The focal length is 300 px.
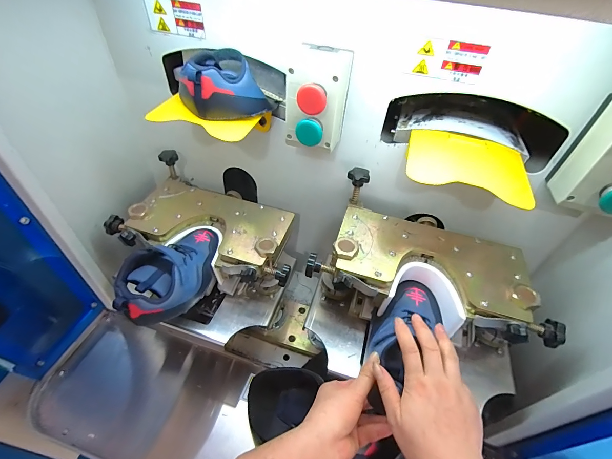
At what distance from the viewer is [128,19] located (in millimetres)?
523

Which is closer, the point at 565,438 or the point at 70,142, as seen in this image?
the point at 565,438

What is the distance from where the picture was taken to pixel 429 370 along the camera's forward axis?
0.348 meters

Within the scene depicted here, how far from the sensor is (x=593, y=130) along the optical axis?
0.371 meters

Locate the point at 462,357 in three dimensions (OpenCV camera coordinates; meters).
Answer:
(0.238, 0.195, 0.464)

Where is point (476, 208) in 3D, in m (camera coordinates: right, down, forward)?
(0.295, -0.036, 0.524)

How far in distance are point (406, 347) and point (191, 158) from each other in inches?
21.10

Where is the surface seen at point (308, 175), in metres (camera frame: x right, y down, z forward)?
(0.004, -0.103, 0.586)

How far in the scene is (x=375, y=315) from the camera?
46.9 centimetres

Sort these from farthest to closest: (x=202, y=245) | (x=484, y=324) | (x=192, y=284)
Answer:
1. (x=202, y=245)
2. (x=192, y=284)
3. (x=484, y=324)

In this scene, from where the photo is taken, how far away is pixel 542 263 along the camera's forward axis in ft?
1.770

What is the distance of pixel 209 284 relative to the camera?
1.673 feet

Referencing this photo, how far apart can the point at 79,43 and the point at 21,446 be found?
0.916 m

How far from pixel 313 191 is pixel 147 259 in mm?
319

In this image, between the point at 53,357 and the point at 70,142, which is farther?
the point at 53,357

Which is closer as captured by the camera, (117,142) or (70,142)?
(70,142)

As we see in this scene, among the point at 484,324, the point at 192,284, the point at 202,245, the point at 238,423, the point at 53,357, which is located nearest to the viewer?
the point at 484,324

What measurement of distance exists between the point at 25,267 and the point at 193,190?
36.2 cm

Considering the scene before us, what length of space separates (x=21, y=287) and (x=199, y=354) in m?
0.403

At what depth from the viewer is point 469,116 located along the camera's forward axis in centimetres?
48.4

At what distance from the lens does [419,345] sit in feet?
1.218

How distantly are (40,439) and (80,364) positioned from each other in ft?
1.172

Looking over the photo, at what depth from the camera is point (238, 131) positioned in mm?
445
